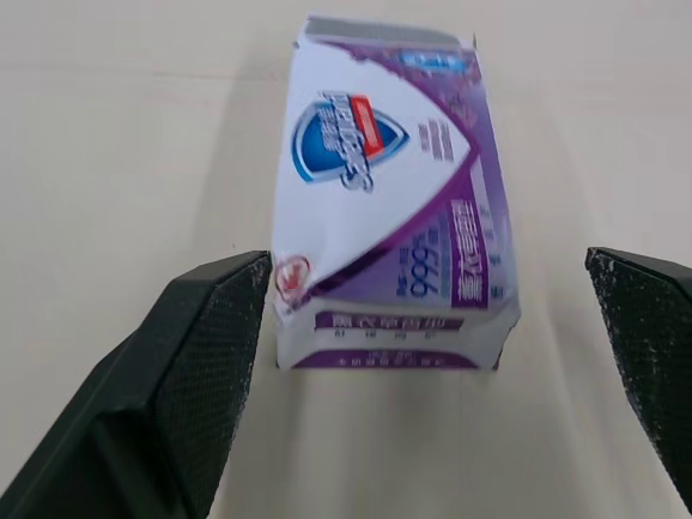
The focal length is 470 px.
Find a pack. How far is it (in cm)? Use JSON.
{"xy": [390, 254], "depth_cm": 9.9}
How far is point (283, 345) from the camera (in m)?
0.107
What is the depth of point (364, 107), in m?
0.127
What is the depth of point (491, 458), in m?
0.105
